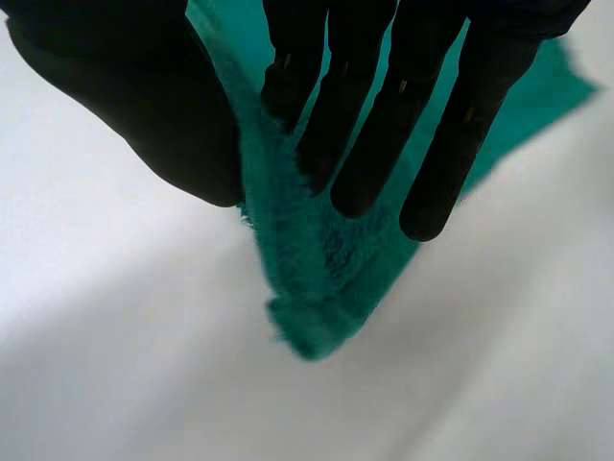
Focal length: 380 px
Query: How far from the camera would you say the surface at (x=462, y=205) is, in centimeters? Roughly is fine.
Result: 26
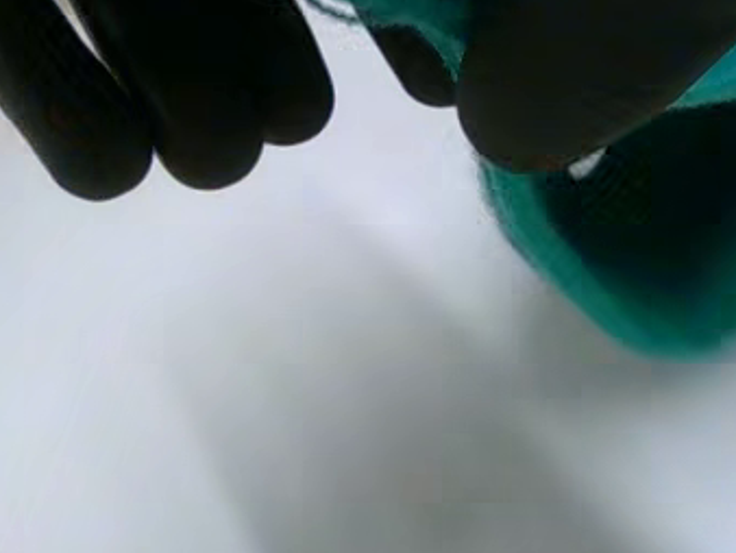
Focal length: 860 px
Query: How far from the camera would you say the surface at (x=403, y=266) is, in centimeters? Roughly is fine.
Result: 33
